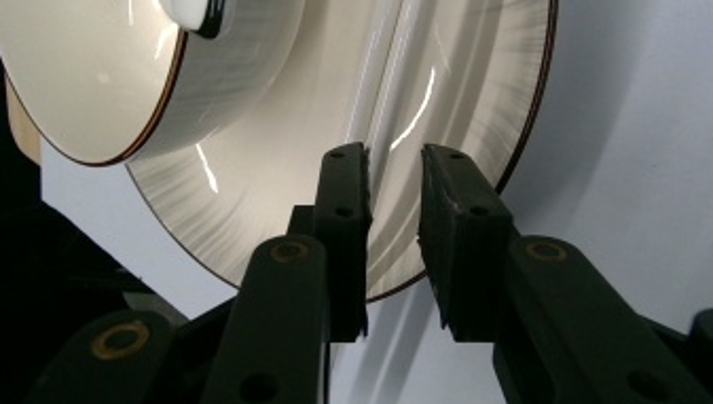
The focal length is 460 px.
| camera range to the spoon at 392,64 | 0.142 m |
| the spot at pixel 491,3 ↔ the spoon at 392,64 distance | 0.036 m |
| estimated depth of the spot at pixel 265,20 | 0.108 m |
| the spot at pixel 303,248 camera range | 0.074 m |
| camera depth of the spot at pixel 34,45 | 0.151 m |
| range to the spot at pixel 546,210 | 0.130 m |
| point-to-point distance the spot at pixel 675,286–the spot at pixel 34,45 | 0.206 m |
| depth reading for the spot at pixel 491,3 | 0.117 m |
